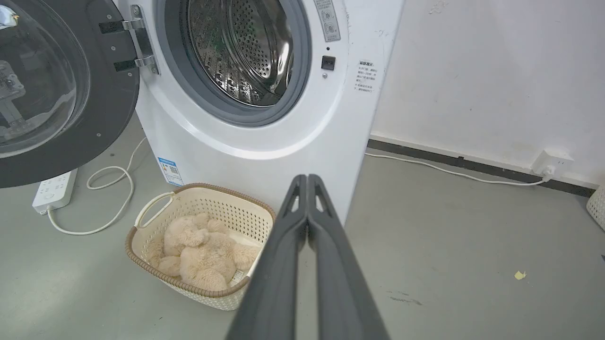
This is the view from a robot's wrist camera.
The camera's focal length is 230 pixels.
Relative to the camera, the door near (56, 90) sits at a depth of 36.5 centimetres.
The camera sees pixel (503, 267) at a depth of 62.6 centimetres.
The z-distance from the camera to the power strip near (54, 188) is 74.9 centimetres.
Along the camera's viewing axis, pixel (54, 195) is 72.5 centimetres out.
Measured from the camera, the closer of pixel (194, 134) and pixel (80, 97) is pixel (80, 97).
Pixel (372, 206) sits 79.1 centimetres from the camera.
